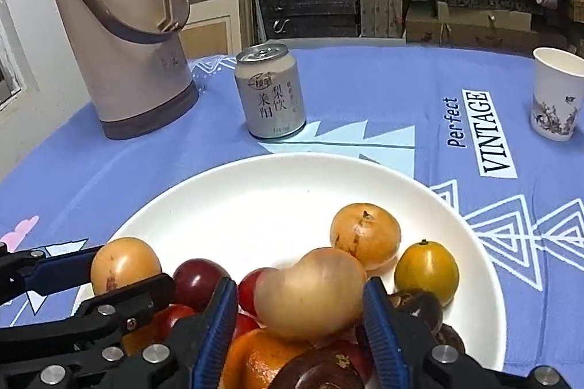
The can — how wide is it in reality? -> approximately 2.4 in
What's the z-distance of the brown fruit at [362, 229] from the camera? -> approximately 7.8 in
Which is nearer in depth, the orange at [257, 354] or the red fruit at [196, 278]? -> the orange
I'd like the distance from the camera to the can. -> approximately 12.6 in
How much is the distance from the can at [266, 69] to the orange at [257, 354]? -> approximately 10.3 in
